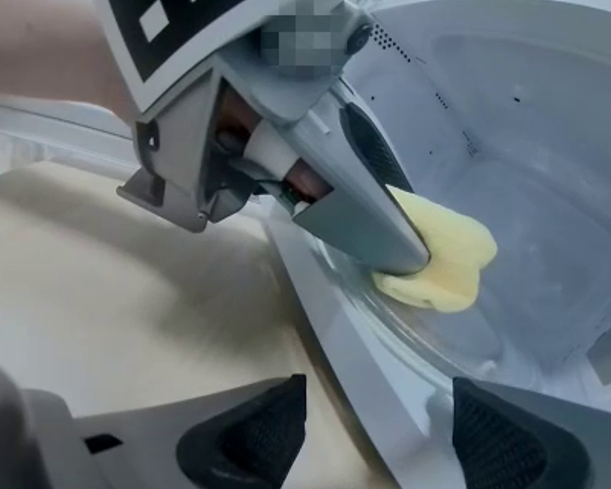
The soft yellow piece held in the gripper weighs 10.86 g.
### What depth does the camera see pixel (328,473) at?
8 centimeters from the camera.

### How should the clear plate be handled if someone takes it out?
Lift it gently and keep it level, since it looks like glass and could break.

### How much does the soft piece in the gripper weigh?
10.86 g

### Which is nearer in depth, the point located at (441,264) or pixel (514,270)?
The point located at (441,264) is closer to the camera.

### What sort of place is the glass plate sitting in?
Inside a white microwave-like cavity

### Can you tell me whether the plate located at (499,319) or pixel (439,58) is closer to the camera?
Pixel (439,58) is nearer the lens.

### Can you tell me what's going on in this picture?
A hand-held gripper is holding a pale yellow, sponge-like piece at the opening of a white microwave-like cavity with a clear glass plate inside.

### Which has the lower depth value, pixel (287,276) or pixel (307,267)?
Pixel (307,267), it seems.

